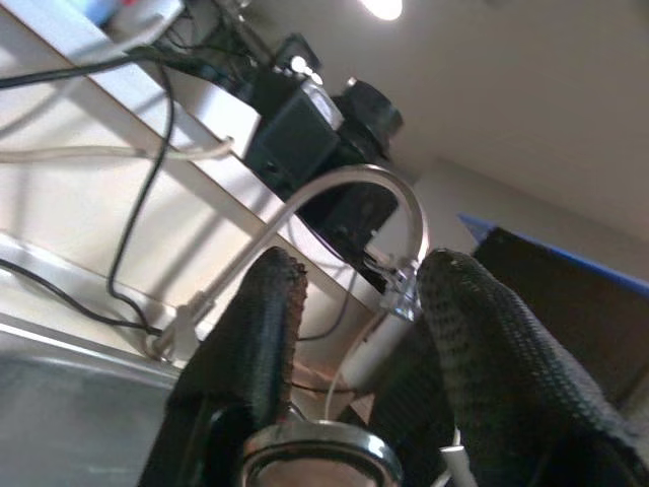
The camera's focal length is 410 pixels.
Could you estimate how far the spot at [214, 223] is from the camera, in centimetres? 51 centimetres
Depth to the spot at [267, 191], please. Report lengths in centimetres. 50 centimetres
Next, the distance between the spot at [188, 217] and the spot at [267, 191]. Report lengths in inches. 4 inches
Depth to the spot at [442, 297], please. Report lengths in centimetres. 9 centimetres
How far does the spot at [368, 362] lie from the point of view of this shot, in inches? 26 inches
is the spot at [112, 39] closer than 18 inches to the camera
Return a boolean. true
